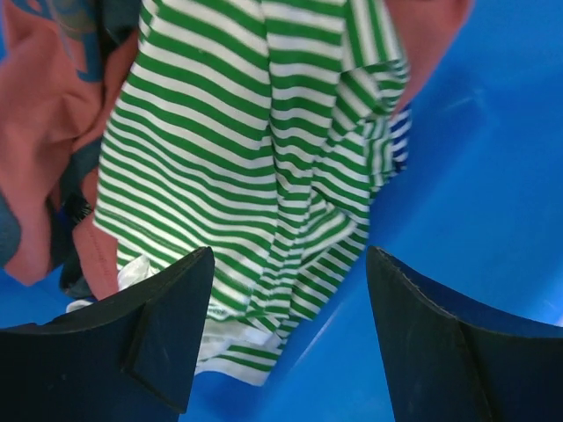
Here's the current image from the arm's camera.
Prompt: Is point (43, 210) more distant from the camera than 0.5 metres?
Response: nope

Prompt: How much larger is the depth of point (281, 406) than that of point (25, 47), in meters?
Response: about 0.102 metres

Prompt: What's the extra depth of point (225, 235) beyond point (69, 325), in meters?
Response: about 0.120 metres

